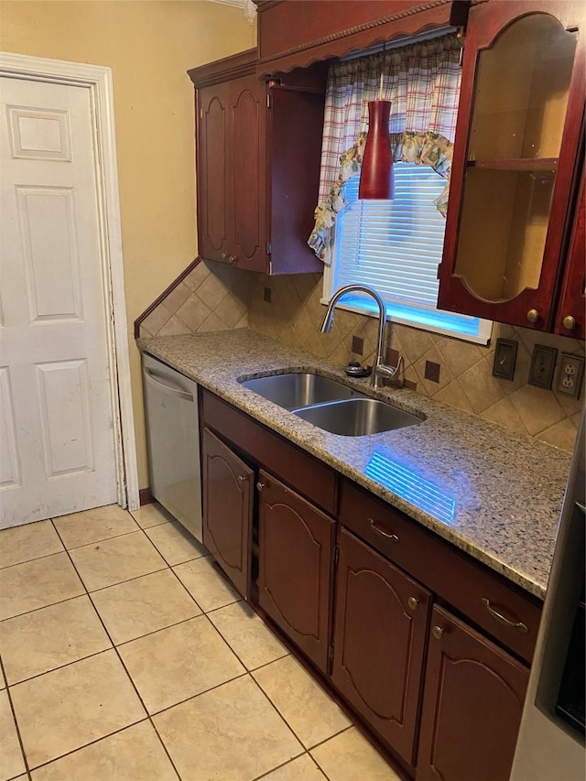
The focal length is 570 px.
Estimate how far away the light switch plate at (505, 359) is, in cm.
187.9
